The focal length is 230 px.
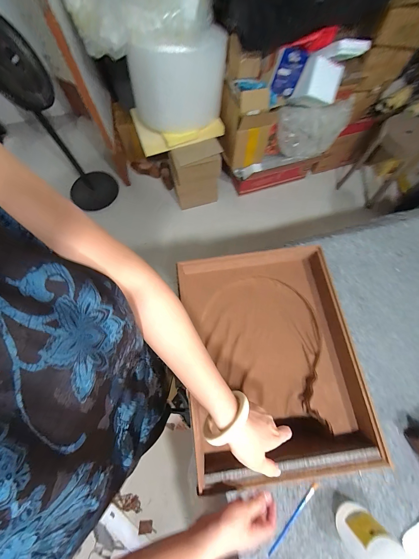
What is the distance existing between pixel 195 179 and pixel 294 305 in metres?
0.990

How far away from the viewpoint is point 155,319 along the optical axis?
0.319 metres

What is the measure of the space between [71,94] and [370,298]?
222.7cm

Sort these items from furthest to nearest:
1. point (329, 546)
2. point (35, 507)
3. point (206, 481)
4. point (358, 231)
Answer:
point (358, 231) → point (329, 546) → point (206, 481) → point (35, 507)

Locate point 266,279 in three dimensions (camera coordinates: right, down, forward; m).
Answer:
(0.146, 0.000, 0.581)

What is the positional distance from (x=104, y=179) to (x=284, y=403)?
182.4 centimetres

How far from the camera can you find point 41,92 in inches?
40.83

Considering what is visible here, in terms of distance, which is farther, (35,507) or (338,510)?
(338,510)

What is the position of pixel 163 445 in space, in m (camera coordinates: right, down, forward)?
(-0.250, 0.907, 1.247)

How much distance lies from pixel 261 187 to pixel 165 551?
5.047 ft

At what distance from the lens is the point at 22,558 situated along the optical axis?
142mm

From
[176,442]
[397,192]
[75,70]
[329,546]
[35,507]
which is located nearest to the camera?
[35,507]

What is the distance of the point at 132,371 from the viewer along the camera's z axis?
1.052 ft

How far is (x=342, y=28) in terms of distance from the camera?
0.782 m

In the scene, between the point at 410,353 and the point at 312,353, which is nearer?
the point at 312,353

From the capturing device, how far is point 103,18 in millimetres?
823

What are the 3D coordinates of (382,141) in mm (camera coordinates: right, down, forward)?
(1040, -827, 1369)

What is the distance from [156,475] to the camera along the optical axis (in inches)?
45.79

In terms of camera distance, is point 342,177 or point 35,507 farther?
point 342,177

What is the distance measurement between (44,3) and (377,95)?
1.527 meters

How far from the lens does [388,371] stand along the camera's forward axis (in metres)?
0.590

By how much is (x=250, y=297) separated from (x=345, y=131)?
1.344 metres

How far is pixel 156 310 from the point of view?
1.035 feet
